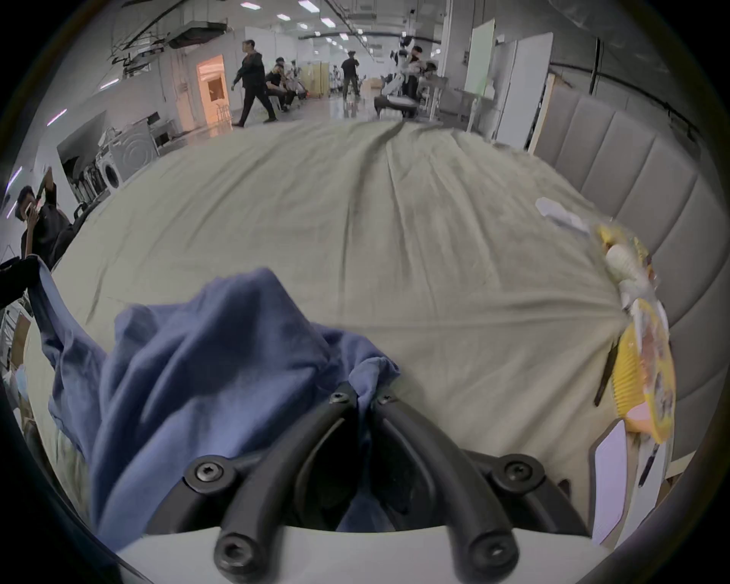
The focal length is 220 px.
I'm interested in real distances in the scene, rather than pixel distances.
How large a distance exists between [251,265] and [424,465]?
20.0 centimetres

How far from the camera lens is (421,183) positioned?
28.5 cm

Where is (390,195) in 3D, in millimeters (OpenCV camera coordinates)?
(33, -124, 258)

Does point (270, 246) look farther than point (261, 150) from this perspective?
No

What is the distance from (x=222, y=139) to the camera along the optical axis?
0.512 meters

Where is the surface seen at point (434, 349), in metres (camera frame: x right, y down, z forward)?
(0.050, 0.042, 0.149)

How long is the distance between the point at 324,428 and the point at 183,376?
116 millimetres

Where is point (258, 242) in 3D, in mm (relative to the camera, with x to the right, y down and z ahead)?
(-111, -52, 203)

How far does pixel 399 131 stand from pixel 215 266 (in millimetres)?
552

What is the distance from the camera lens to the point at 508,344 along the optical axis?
151mm

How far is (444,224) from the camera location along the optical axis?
9.10 inches

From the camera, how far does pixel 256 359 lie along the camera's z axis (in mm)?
123

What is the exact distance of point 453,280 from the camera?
0.610 feet

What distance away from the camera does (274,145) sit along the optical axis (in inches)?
15.56

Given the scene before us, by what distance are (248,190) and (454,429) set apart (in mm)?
368

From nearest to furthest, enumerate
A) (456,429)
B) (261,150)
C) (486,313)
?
(456,429) < (486,313) < (261,150)

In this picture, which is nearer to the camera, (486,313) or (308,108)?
(486,313)

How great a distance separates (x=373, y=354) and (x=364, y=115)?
416.7 cm

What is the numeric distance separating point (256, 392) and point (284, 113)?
5.209 meters

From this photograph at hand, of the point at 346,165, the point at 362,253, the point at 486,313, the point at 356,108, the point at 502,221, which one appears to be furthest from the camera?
the point at 356,108

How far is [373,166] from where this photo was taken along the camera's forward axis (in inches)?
12.25

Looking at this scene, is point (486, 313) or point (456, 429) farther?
point (486, 313)

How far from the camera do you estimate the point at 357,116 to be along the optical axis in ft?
9.355
